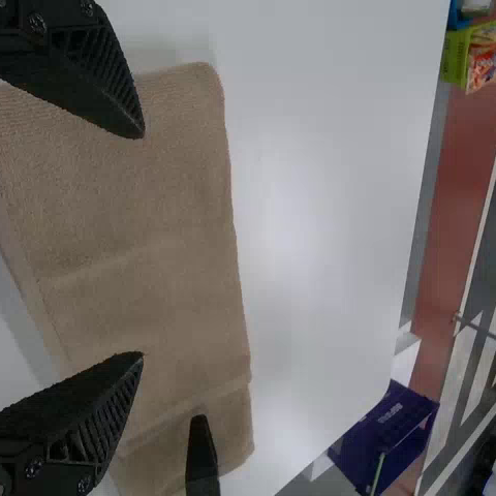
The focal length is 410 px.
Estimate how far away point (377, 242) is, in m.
0.602
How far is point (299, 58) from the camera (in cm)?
38.7
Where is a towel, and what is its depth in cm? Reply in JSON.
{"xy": [153, 238], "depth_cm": 33.4}
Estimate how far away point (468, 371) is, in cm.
467.2
